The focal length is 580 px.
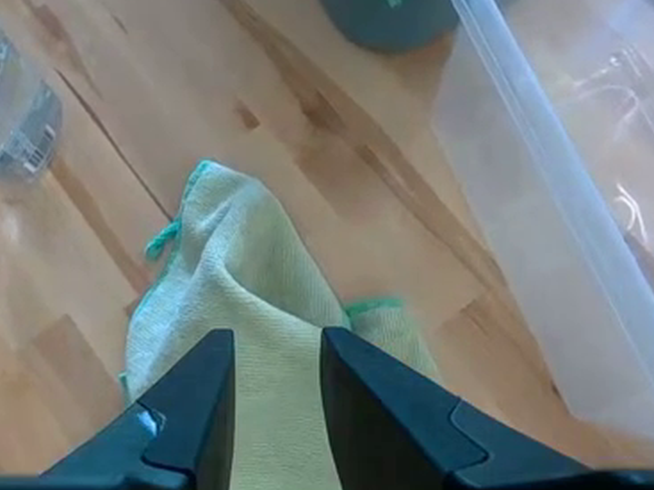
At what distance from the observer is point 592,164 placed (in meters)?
0.396

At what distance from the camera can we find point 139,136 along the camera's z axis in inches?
15.05

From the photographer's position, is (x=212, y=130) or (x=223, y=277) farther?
(x=212, y=130)

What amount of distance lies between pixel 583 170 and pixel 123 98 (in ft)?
0.950

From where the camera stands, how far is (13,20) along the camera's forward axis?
0.396 metres

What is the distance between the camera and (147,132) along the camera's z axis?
38.3 cm

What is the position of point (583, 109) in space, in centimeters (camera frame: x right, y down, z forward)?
(16.3, -8.7, 40.4)

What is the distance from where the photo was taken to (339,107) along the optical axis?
1.295ft

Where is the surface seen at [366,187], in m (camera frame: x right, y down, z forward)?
(0.024, -0.037, 0.384)

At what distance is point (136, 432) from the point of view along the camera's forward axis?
63 mm

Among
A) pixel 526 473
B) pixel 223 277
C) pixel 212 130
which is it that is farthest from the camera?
pixel 212 130

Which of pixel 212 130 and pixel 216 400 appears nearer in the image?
pixel 216 400

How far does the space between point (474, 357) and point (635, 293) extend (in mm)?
152

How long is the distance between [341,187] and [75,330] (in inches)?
7.64

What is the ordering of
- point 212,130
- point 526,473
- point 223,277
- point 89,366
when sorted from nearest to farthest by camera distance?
point 526,473, point 223,277, point 89,366, point 212,130

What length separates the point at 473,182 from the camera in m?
0.364

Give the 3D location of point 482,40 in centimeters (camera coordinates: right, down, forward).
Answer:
(6.1, -8.3, 24.9)

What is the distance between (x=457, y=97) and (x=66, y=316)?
0.268 metres

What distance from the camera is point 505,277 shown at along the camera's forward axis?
1.233ft

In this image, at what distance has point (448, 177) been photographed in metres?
0.389

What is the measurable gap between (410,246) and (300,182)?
81 millimetres

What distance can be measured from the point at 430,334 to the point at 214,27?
0.827ft

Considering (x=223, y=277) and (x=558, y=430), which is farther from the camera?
(x=558, y=430)
